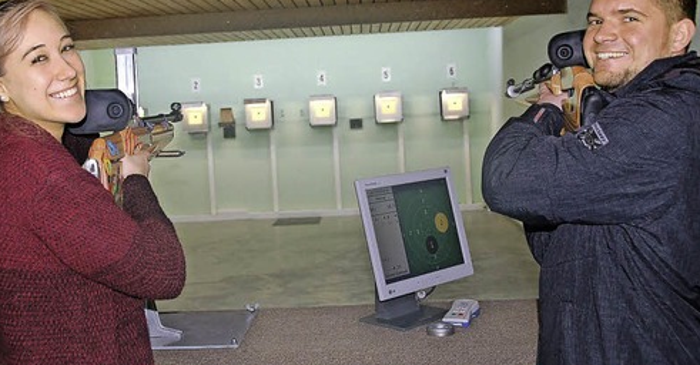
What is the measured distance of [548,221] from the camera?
1.09 m

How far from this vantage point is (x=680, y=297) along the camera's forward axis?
108 centimetres

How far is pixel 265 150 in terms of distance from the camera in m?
8.29

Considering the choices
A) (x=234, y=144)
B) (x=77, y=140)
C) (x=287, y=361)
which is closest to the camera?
(x=77, y=140)

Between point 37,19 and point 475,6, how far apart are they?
4.29 m

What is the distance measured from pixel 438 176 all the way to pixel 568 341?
109cm

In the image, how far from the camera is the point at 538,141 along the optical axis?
1096 millimetres

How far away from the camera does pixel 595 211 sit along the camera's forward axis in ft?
3.46

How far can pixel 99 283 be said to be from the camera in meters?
1.09

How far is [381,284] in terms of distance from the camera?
6.57ft

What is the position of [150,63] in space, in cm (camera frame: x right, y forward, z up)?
(-244, 839, 145)

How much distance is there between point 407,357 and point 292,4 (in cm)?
356

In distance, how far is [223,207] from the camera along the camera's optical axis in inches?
328

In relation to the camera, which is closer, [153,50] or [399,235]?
[399,235]

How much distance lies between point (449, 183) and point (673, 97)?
119cm

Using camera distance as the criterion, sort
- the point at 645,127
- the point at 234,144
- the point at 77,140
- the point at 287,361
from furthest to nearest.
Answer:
the point at 234,144, the point at 287,361, the point at 77,140, the point at 645,127

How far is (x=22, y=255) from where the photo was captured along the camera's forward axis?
1.06 m

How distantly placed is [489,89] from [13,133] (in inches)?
298

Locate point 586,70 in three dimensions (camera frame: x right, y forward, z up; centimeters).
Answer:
(44, 129, 21)

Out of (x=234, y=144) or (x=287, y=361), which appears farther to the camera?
(x=234, y=144)

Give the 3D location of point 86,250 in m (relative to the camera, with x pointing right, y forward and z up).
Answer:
(-0.39, 1.02, -0.10)

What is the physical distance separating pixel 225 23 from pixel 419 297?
344 cm

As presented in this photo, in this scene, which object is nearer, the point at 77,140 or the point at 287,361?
the point at 77,140
